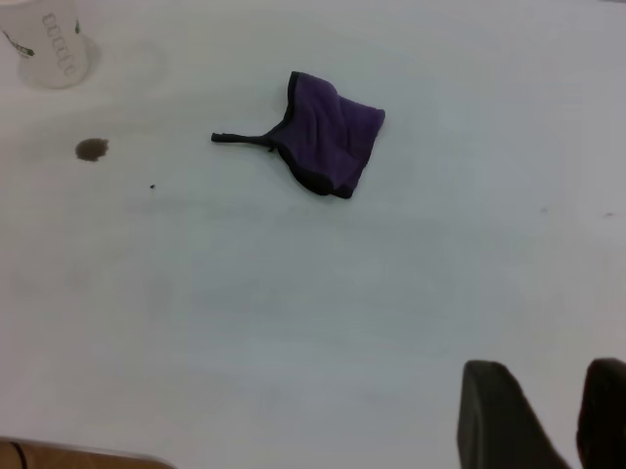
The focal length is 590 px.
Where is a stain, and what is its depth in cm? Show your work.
Location: (90, 149)
Endpoints: (75, 149), (107, 149)
Apparent size = 107 − 75 = 32 px
True size ≈ 3.2 cm
Depth = focal length × true size / apparent size = 590 × 3.2 / 32 = 59.0 cm
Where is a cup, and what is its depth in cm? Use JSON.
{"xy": [42, 28], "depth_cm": 60.2}
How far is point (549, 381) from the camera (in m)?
0.48
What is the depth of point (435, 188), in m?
0.59
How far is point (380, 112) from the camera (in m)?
0.63
